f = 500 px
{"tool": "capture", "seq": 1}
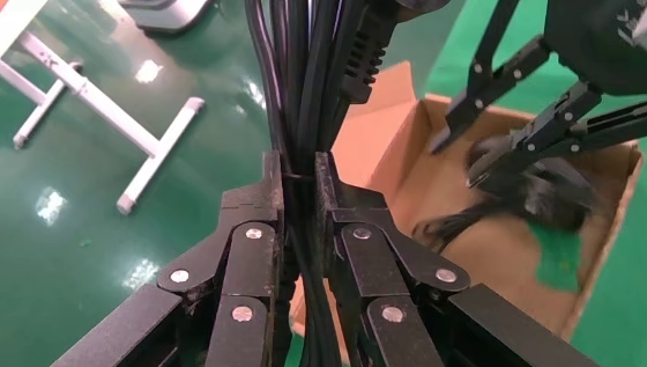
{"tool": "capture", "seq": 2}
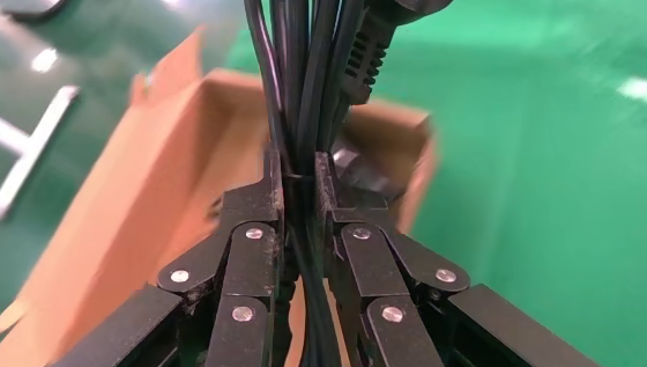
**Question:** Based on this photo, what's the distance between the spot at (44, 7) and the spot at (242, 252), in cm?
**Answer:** Close to 217.9 cm.

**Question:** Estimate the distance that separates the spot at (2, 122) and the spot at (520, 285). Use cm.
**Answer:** Close to 189.5 cm.

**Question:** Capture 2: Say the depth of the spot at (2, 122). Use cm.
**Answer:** It's roughly 168.8 cm from the lens.

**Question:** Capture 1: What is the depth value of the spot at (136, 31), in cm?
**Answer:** It's about 228.5 cm away.

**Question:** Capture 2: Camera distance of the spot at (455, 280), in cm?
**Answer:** 11.1 cm from the camera.

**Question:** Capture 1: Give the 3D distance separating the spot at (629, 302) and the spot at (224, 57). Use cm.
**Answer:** Close to 175.6 cm.

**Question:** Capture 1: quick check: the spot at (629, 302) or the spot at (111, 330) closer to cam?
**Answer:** The spot at (111, 330) is closer.

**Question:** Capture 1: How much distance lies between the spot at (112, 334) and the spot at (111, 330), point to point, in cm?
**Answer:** approx 0.1 cm

